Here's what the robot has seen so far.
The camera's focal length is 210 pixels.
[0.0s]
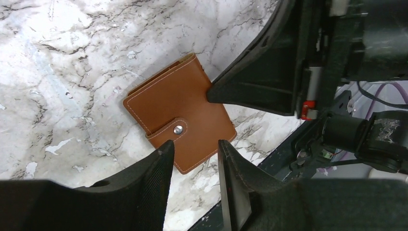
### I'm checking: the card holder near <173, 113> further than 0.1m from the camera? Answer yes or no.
Yes.

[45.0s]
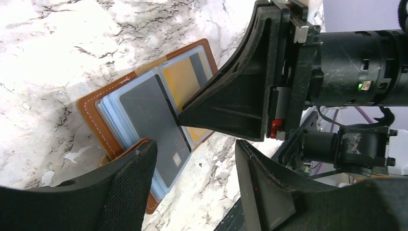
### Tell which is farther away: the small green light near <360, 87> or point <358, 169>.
point <358, 169>

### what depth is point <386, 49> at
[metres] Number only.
0.137

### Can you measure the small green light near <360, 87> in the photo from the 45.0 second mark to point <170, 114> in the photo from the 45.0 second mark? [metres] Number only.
0.150

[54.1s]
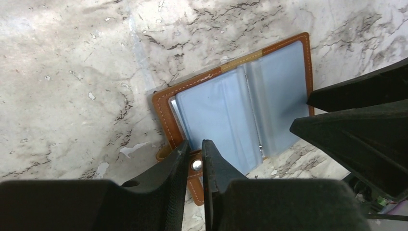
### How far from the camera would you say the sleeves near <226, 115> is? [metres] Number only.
0.166

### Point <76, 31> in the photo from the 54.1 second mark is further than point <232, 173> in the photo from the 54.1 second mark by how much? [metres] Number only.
0.032

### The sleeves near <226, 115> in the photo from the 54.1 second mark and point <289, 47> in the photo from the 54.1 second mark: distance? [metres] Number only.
0.085

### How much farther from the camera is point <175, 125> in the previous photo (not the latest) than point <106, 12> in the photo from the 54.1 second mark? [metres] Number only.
0.077

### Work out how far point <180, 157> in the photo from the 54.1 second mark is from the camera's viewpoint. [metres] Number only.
0.106

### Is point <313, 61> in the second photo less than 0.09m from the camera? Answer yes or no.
No.

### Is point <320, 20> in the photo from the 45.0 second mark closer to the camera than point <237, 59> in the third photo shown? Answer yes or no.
No.

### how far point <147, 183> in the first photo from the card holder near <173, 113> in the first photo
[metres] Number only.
0.124

